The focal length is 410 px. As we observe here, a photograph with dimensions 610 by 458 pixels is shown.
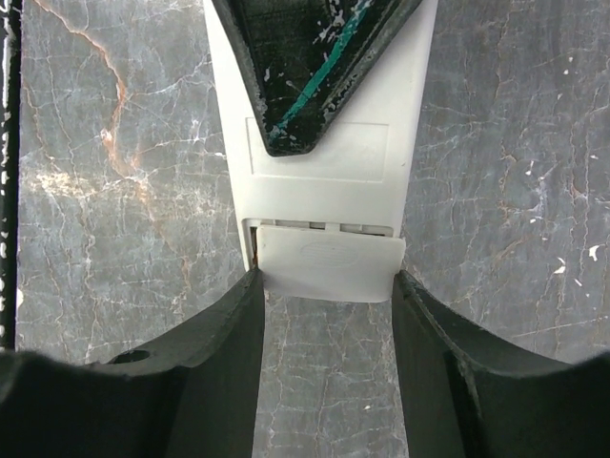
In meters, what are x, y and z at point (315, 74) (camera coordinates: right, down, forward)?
(0.002, -0.035, 0.093)

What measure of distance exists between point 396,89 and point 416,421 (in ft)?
0.27

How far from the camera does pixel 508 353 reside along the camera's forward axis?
0.239 feet

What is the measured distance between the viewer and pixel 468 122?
234mm

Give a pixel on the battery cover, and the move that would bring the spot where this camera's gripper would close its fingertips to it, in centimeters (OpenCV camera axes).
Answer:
(331, 267), offset (0.0, -0.4, -0.9)

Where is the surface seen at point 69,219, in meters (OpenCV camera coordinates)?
(-0.131, -0.005, 0.238)

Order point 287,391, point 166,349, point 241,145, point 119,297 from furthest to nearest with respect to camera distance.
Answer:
point 287,391, point 119,297, point 241,145, point 166,349

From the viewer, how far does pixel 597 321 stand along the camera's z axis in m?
0.27

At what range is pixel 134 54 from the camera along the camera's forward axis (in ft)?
0.72

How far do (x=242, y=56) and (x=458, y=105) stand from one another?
177 mm

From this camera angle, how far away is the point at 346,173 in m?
0.12

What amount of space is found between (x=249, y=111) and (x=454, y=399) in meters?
0.08

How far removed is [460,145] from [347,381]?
0.553ft

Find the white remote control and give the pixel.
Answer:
(323,162)

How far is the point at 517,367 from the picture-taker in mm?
62

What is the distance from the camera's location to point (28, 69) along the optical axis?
0.22m

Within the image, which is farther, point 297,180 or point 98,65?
point 98,65

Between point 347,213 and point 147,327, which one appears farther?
point 147,327

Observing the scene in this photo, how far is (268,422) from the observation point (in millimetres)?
280
